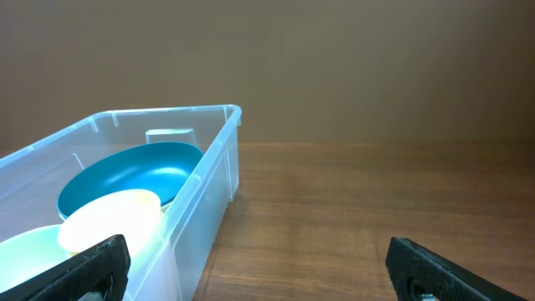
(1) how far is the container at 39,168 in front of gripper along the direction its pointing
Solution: Roughly 24.2 centimetres.
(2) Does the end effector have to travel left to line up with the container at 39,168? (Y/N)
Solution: Y.
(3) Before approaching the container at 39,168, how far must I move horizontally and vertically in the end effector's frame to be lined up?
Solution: Left: 30.3 centimetres; down: 10.1 centimetres.
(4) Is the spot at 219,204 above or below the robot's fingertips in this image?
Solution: Above.
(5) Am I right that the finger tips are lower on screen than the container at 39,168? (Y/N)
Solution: Y.
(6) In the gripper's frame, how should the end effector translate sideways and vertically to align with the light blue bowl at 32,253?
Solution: Left: 25.7 centimetres; down: 15.6 centimetres.
